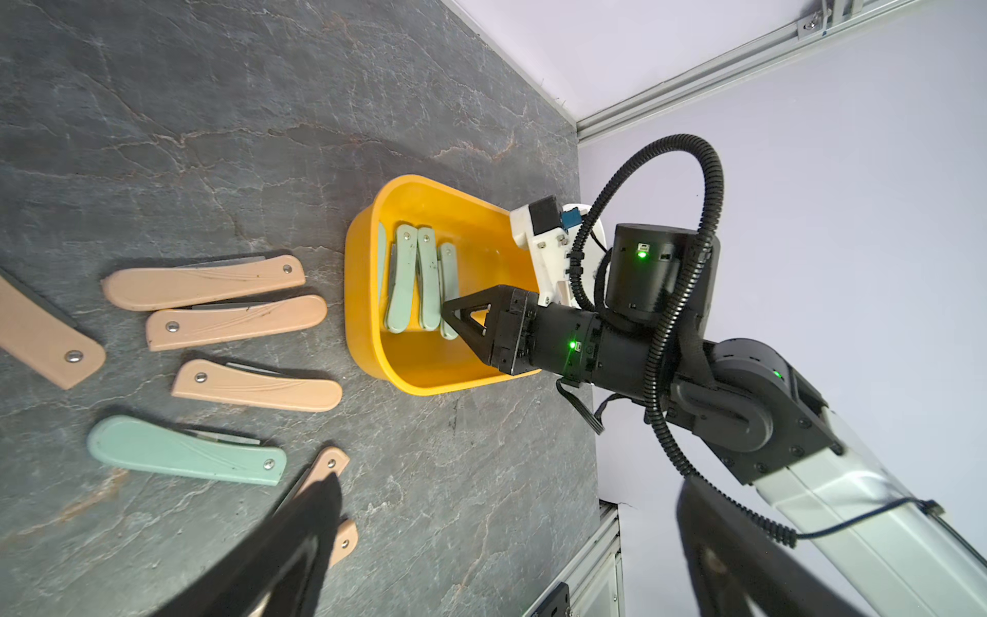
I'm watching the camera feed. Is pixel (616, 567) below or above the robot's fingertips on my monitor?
Below

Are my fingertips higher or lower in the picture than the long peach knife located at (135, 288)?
Lower

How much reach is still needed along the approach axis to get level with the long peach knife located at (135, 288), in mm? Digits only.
111

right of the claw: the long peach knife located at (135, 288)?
No

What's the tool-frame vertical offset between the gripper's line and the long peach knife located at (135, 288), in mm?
up: 10

